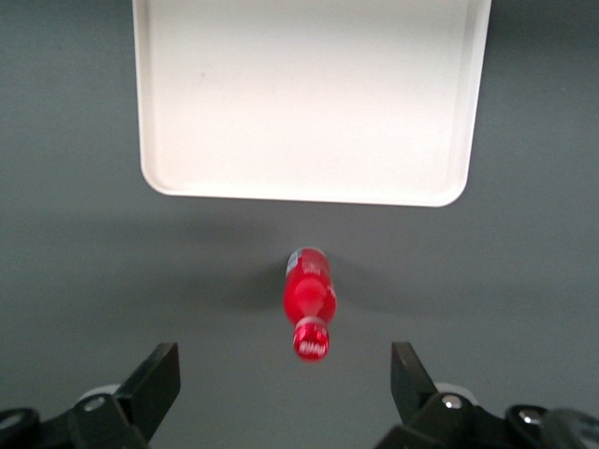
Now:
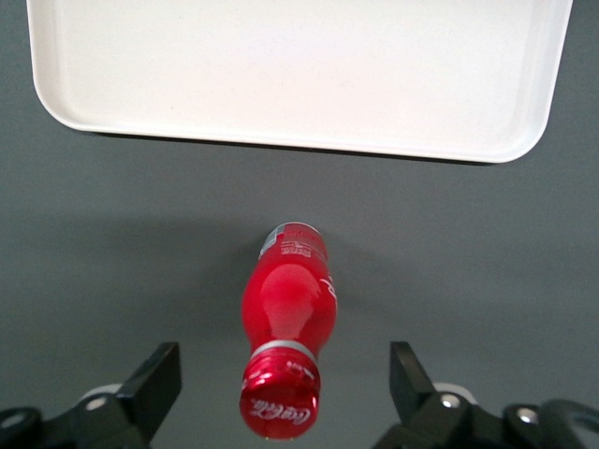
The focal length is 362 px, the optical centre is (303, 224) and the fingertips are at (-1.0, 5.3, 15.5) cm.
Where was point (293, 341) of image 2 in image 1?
[315, 317]
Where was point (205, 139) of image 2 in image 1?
[248, 198]
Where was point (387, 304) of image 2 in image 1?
[371, 299]
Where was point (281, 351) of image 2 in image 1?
[310, 322]
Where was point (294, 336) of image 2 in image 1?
[315, 314]
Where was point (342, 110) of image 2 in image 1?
[336, 176]
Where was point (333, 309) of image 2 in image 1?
[334, 302]
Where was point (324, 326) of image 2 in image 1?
[330, 311]
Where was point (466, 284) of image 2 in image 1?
[425, 285]
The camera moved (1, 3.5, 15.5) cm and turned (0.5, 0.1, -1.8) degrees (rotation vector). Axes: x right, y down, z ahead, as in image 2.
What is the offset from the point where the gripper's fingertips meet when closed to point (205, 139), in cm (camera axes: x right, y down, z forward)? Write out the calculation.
In image 1: (248, 198)
Lens distortion: small
Without the rotation = (248, 198) rotated by (-0.5, -0.1, 1.8) degrees = (248, 199)
Parallax in y = 199 - 139 = 60 px
Pixels from centre = 199 - 224 = -25 px
Depth = (focal length · move down - pixels from centre · move ahead) / parallax = (362 · 3.5 - (-25) · 15.5) / 60 = (1267 - (-387.5)) / 60 = 1654.5 / 60 = 27.6 cm
Right of the camera = (x - centre x) · depth / focal length = (205 - 303) · 27.6 / 362 = -7.5 cm
Down from the camera = (y - centre y) · depth / focal length = (139 - 224) · 27.6 / 362 = -6.5 cm
Offset = (right, down, depth) - fingertips = (-7.5, -6.5, 27.6) - (-1.0, 5.3, 15.5) = (-6.5, -11.8, 12.1) cm
Would closing now pinch that exact spot? no
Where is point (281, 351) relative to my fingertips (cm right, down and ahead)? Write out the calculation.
In image 1: (310, 322)
Lens distortion: small
Without the rotation = (310, 322) rotated by (-0.5, -0.1, 1.8) degrees = (306, 326)
Parallax in x = 306 - 281 = 25 px
Pixels from centre = 306 - 303 = 3 px
Depth = (focal length · move right - pixels from centre · move ahead) / parallax = (362 · 1 - 3 · 15.5) / 25 = (362 - 46.5) / 25 = 315.5 / 25 = 12.6 cm
Right of the camera = (x - centre x) · depth / focal length = (281 - 303) · 12.6 / 362 = -0.8 cm
Down from the camera = (y - centre y) · depth / focal length = (351 - 224) · 12.6 / 362 = 4.4 cm
Offset = (right, down, depth) - fingertips = (-0.8, 4.4, 12.6) - (-1.0, 5.3, 15.5) = (0.2, -0.9, -2.9) cm
Would closing now pinch that exact spot? maybe
